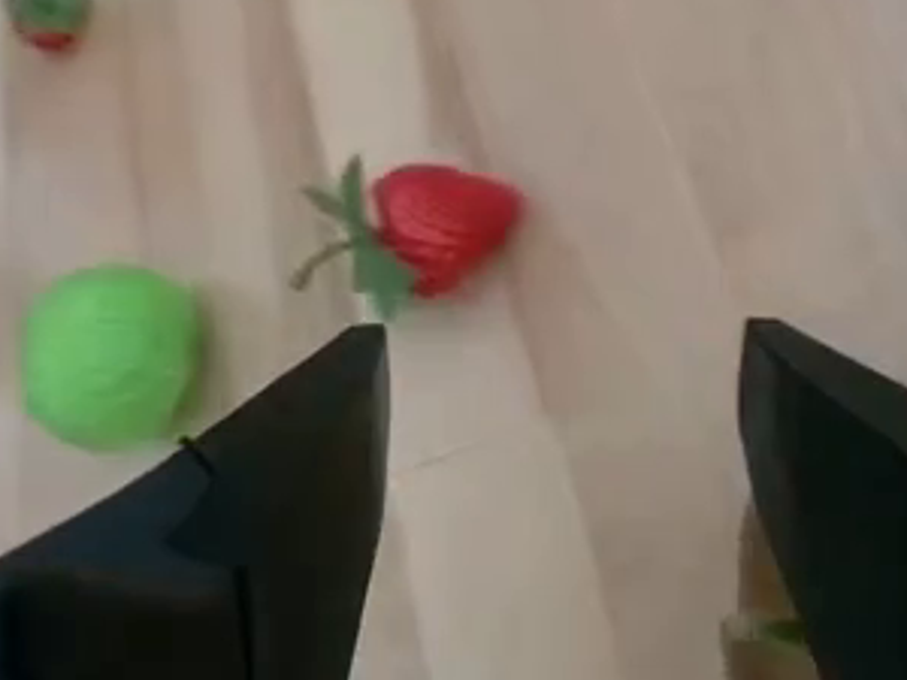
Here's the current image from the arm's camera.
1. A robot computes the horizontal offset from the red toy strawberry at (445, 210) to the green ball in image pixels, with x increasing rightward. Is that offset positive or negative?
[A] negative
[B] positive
A
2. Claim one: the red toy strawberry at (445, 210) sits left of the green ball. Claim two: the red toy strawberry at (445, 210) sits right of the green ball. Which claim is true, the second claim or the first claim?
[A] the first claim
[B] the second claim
B
